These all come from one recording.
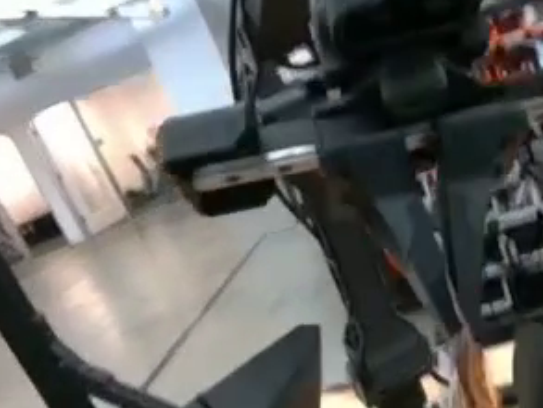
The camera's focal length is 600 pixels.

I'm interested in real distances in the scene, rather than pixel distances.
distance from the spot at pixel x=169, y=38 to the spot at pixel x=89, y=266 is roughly 2.1 metres
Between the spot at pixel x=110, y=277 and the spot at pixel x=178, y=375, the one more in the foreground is the spot at pixel x=178, y=375.
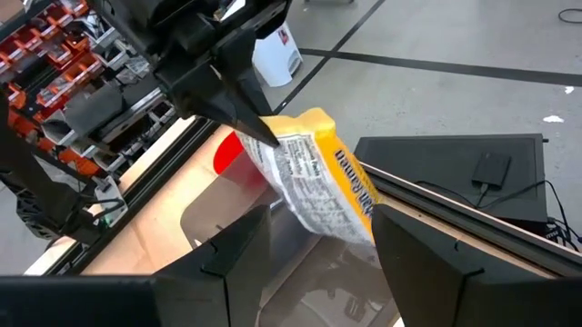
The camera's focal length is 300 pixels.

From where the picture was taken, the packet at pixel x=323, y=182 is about 0.2 metres away.
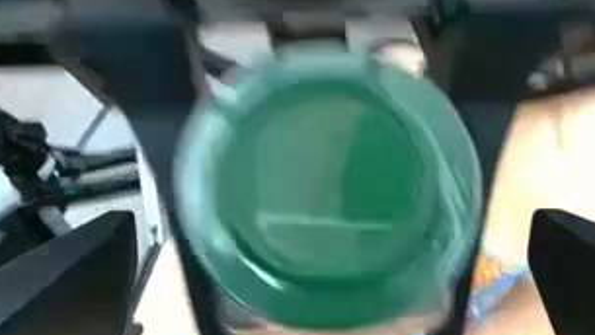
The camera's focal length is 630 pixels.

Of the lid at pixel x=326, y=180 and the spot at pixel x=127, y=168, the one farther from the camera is the spot at pixel x=127, y=168.
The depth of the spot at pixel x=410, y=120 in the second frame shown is 1.5 metres.
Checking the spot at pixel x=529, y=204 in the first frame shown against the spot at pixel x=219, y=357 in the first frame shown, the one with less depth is the spot at pixel x=529, y=204 in the first frame shown.
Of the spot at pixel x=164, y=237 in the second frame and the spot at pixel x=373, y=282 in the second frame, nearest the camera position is the spot at pixel x=373, y=282 in the second frame.
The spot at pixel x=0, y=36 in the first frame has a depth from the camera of 5.2 metres.
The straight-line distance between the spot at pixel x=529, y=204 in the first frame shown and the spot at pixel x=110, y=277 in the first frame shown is 4.3 metres.
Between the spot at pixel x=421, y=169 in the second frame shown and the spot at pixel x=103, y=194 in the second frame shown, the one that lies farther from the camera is the spot at pixel x=421, y=169 in the second frame shown.
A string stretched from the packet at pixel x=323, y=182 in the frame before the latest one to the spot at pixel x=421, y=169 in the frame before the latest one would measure 0.7 metres.
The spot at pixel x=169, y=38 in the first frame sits 5.5 metres from the camera.
